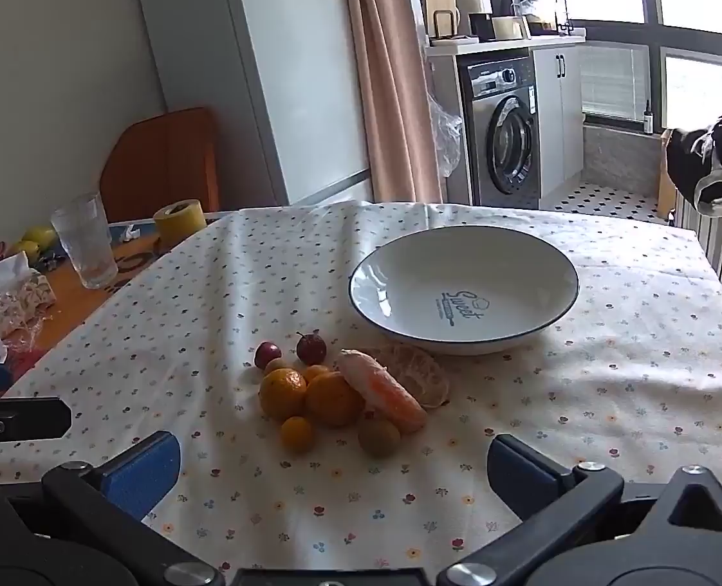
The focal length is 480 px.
(1) depth of the spot at (275, 305)
Solution: 49.8 cm
(2) I'd like the distance from the camera to the yellow tape roll seen at (179, 222).
Solution: 70.2 cm
(3) What's the as-the-crow-flies distance from the spot at (432, 330) to the peeled mandarin seen at (382, 389)?
Solution: 12.0 cm
(4) Which is more close to camera, the spot at (686, 23) or the peeled mandarin seen at (382, 389)?
Solution: the peeled mandarin seen at (382, 389)
(5) Between the spot at (482, 161) and the small kumquat seen at (296, 434), what's closest to the camera?
Solution: the small kumquat seen at (296, 434)
(6) What's the z-distance of the spot at (303, 195) from the camera?
Solution: 127.2 cm
